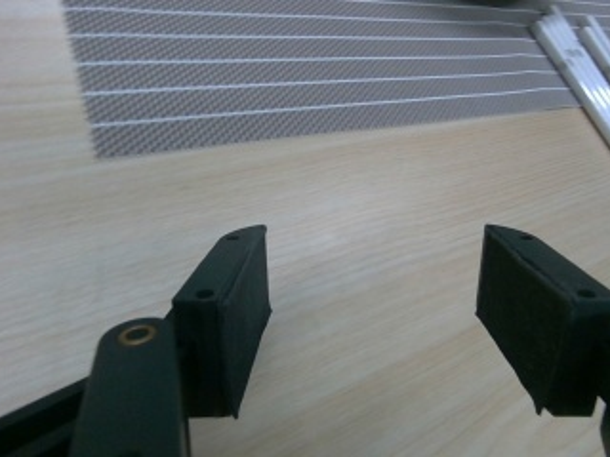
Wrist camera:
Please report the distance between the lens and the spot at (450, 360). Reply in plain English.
From where the picture was taken, the spot at (450, 360) is about 0.136 meters away.
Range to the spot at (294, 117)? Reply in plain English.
Along the camera's viewing axis, the spot at (294, 117) is 0.161 meters out.
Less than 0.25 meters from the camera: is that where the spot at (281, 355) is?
yep
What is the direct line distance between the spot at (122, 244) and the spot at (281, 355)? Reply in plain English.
The vector from the spot at (122, 244) to the spot at (281, 355) has a length of 0.056 meters.
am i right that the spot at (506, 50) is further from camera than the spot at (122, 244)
yep
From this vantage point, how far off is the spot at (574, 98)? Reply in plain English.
The spot at (574, 98) has a depth from the camera of 0.228 meters.
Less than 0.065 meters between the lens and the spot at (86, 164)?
nope
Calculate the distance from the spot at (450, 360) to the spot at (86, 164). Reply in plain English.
The real-world distance between the spot at (450, 360) and the spot at (86, 164) is approximately 0.132 meters.
